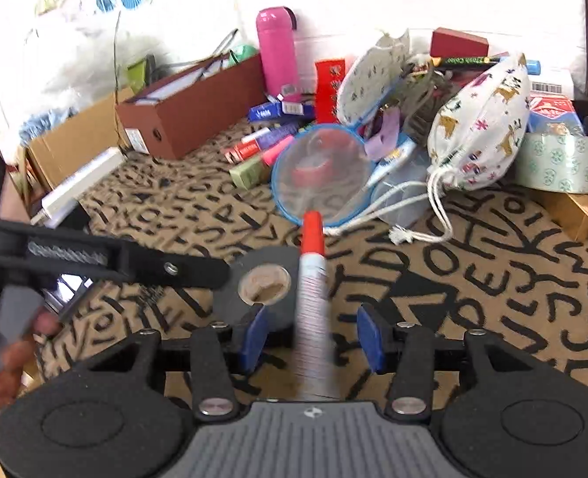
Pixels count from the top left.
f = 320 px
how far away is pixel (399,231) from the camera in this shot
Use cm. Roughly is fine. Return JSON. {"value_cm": 24}
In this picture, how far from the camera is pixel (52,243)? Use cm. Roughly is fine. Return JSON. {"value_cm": 11}
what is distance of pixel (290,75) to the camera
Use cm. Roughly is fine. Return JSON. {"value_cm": 55}
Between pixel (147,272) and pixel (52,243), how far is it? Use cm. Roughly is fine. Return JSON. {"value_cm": 5}
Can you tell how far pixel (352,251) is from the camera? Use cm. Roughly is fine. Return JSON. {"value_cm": 25}
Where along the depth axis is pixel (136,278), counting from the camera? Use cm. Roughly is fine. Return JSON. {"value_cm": 13}
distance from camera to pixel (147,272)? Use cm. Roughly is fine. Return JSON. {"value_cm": 14}
